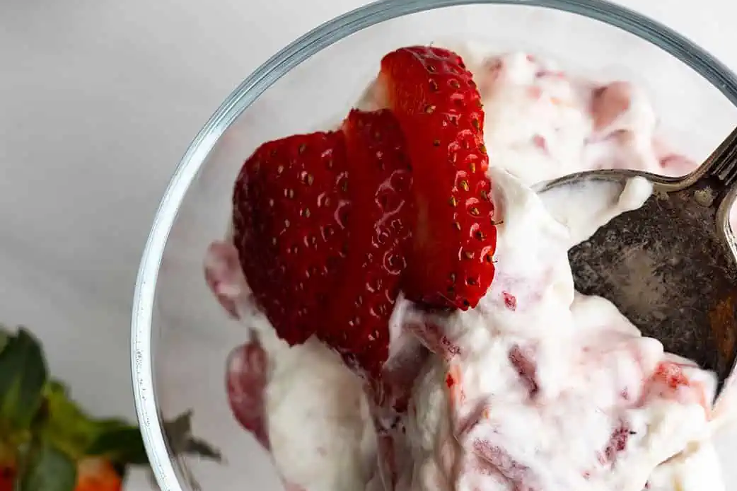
Looking through the camera, the spoon bowl near (663, 262) is about 9.6 in away.
From the viewpoint of this photo, the strawberry fool dessert near (469, 353) is 9.0 in away.
In the comparison between the spot at (4, 423) and the spot at (370, 134), the closer to the camera is the spot at (370, 134).
The scene depth at the red strawberry piece near (372, 241) is 9.1 in.
From where the picture was taken, the spot at (512, 135) is about 9.7 in away.
